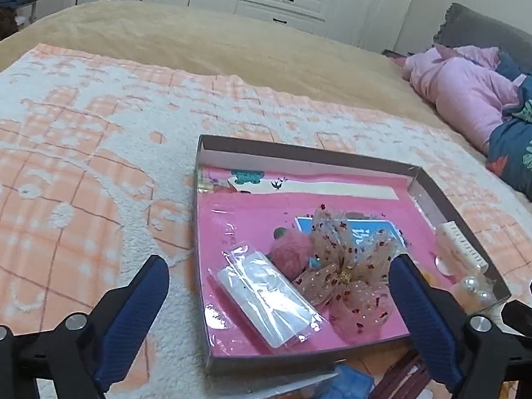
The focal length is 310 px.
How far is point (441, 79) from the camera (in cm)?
89.3
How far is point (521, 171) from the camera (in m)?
0.589
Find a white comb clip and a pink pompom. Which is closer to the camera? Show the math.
White comb clip: pixel (459, 259), depth ≈ 27.9 cm
Pink pompom: pixel (292, 250), depth ≈ 22.9 cm
Compare the depths: 22.9 < 27.9
Answer: pink pompom
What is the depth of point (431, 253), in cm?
31.8
